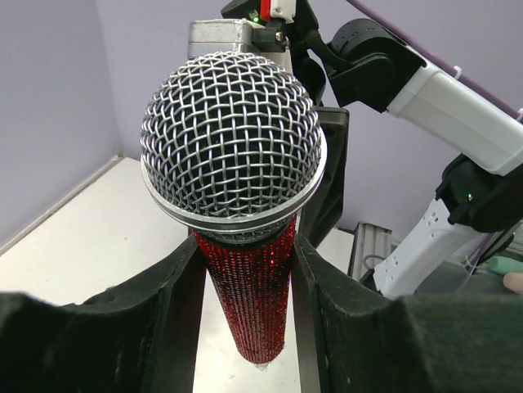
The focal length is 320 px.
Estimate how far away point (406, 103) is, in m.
0.310
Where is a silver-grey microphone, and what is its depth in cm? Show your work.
Position in the image: (234, 145)
Edge pixels: (157, 90), (306, 201)
Size in the image = √((306 − 157)² + (201 − 90)²) = 186 px
Real size ≈ 4.8 cm
Depth = focal length × real size / size in the image = 320 × 4.8 / 186 = 8.3 cm
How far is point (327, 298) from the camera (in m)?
0.075
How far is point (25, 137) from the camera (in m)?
0.660
